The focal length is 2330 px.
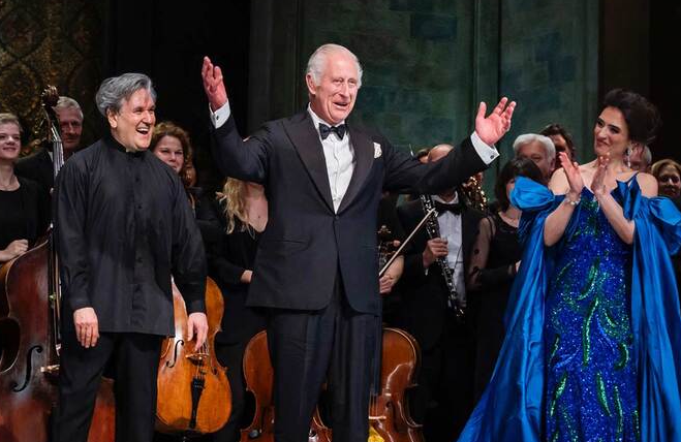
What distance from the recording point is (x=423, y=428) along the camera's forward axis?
11499mm

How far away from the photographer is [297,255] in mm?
7325

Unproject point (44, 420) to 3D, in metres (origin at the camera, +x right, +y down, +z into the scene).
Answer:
(-1.14, 0.77, 8.98)

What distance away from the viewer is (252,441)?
958 cm

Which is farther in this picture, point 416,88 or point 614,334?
point 416,88

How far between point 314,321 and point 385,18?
9860 mm

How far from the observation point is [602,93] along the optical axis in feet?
48.6

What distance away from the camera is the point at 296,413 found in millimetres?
7289

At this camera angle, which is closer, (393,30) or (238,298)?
(238,298)

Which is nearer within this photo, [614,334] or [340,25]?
[614,334]

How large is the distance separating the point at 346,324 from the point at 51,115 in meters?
2.84

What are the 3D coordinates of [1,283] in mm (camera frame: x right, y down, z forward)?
(-1321, 244, 9074)

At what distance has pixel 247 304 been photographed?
7431mm

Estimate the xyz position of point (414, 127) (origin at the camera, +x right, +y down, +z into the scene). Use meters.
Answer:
(0.54, -0.68, 16.94)

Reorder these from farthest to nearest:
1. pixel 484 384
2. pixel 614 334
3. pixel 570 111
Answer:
pixel 570 111
pixel 484 384
pixel 614 334

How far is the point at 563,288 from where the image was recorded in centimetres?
868

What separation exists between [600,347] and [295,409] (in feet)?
5.36

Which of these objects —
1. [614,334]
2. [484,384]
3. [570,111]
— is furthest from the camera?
[570,111]

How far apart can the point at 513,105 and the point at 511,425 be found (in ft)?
5.75

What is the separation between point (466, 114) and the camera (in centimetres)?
1706

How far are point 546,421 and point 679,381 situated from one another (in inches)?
21.4

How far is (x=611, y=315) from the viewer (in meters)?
8.58

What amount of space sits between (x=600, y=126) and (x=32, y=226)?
311cm
